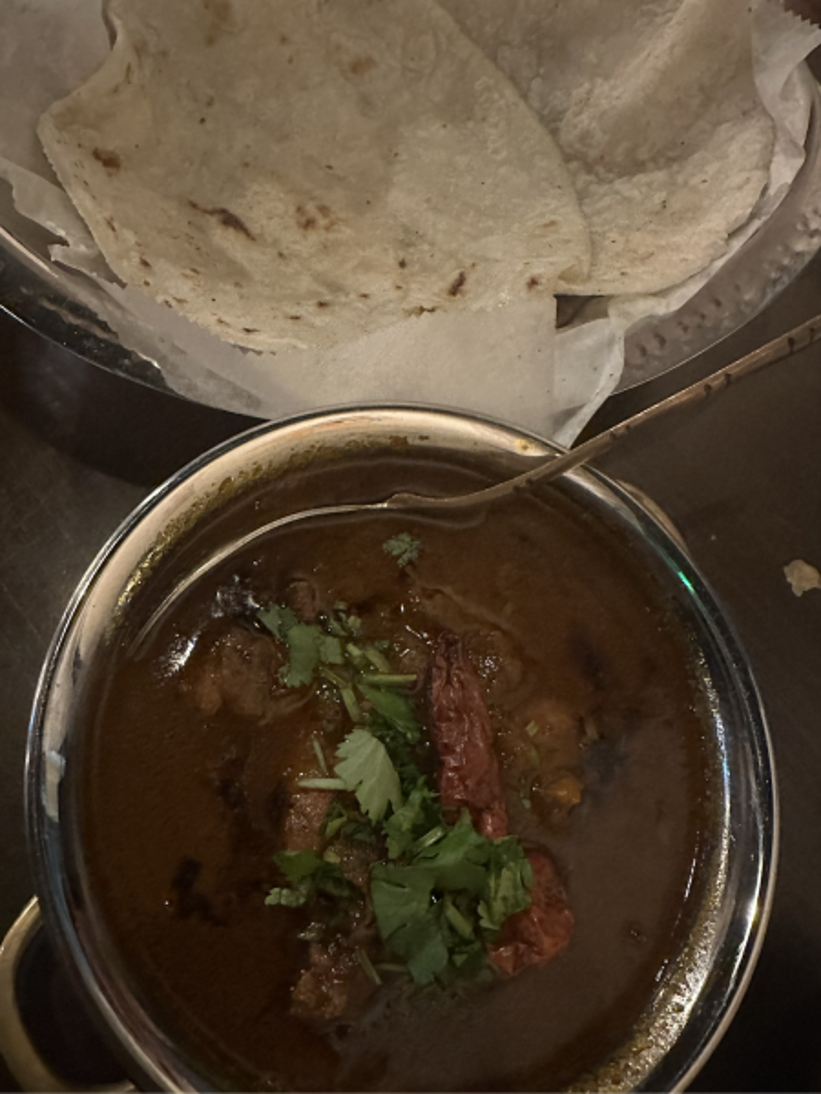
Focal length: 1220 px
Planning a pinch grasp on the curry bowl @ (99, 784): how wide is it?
I'd estimate 0.146 meters.
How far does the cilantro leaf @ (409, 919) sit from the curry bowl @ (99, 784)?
0.063 meters or so.
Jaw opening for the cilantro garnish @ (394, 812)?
About 0.052 meters across.
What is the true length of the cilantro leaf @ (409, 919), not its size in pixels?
Around 0.022 meters, longest side.
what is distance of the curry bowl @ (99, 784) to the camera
About 0.228 meters from the camera.
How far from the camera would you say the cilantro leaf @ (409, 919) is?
Somewhere near 0.223 meters.
